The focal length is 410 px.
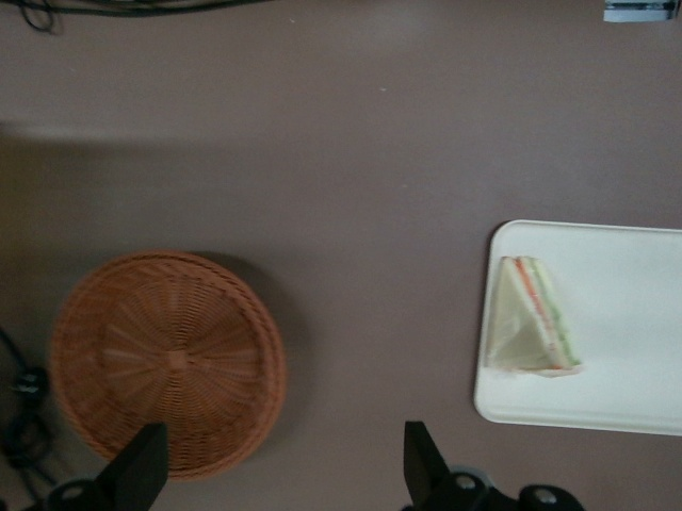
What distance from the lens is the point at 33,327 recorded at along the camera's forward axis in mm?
553

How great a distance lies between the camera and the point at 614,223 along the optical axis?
1.696 ft

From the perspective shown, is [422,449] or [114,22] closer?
[422,449]

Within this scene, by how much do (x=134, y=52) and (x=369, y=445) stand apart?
594 mm

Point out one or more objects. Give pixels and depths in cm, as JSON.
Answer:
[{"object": "tray", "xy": [618, 319], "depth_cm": 52.5}]

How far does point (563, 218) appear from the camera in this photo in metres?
0.52

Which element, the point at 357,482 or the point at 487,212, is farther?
the point at 357,482

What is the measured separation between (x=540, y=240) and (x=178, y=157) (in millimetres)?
473

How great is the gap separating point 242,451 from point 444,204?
394 mm

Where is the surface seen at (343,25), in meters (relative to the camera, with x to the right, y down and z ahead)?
(0.000, -0.292, 0.508)

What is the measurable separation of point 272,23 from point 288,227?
253 mm

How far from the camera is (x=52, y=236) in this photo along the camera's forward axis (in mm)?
543

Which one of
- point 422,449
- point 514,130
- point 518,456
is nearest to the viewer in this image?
point 422,449

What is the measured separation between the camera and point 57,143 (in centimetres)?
53.2

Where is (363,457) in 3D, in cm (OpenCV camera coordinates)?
(2.7, 26.4, 55.4)

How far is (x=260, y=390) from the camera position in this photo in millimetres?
523

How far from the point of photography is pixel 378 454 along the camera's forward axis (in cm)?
55.3

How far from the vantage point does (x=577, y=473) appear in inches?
21.43
